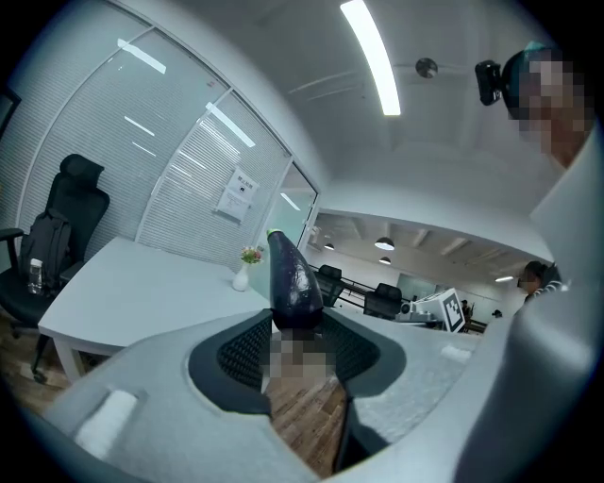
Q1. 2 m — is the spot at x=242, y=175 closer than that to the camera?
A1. yes

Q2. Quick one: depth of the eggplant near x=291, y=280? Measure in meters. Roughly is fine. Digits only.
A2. 0.11

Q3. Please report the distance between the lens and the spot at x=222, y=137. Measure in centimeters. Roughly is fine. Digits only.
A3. 109

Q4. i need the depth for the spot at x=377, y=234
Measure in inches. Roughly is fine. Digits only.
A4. 237

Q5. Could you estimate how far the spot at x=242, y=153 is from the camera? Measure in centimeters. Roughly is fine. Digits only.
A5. 130

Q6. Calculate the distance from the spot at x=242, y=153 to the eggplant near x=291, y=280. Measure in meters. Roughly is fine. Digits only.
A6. 1.64

